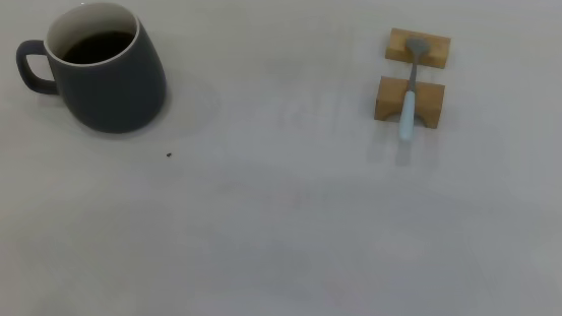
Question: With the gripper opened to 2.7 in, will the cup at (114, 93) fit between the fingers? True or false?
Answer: false

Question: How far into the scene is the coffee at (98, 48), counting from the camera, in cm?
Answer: 57.4 cm

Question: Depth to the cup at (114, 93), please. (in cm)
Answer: 54.1 cm

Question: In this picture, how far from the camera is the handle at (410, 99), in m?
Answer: 0.554 m

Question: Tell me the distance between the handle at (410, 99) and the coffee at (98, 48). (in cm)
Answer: 29.0 cm

